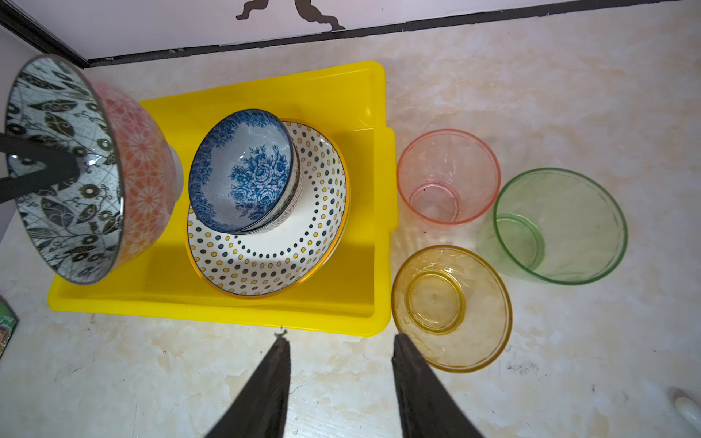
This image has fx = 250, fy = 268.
Query: If I push the yellow plastic bin @ 212,310 from its right side, will it move toward the centre or away from the centre of the photo?
Result: away from the centre
Query: The yellow plastic bin @ 212,310 would fall on which page of a book spread, right or left, if the image is printed as-is?
Result: left
